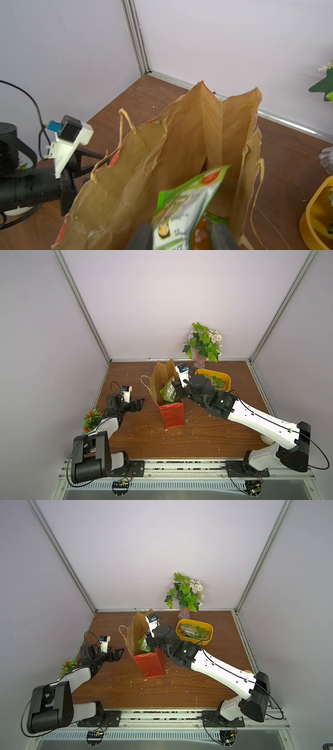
(1) Estimate how far point (315, 195) lies from the bag at (131, 187) in the physical scene. I need it in cm. Leave out the unit.
Solution: 36.7
(2) Measure how far point (39, 175) and point (234, 19) are from each other. I need it in cm. Leave out the unit.
Solution: 53.2
(3) What's the range from the camera to point (292, 119)? I need it in cm. Leave out the unit.
Solution: 51.4
(4) Is it point (310, 72) or point (39, 175) that's farther from the camera?
Solution: point (310, 72)
(5) what is distance of the bag at (131, 187) to the camera
I need it in cm. Leave out the unit.
Solution: 26.3
(6) depth from camera for point (315, 195)
I need it in cm. Leave out the unit.
Solution: 35.0
(7) So how far away from us is point (18, 12) in this picture? I need it in cm. Leave out the unit.
Solution: 46.8
(8) Camera-to-point (287, 101) range? I need it in cm. Leave out the unit.
Solution: 49.2
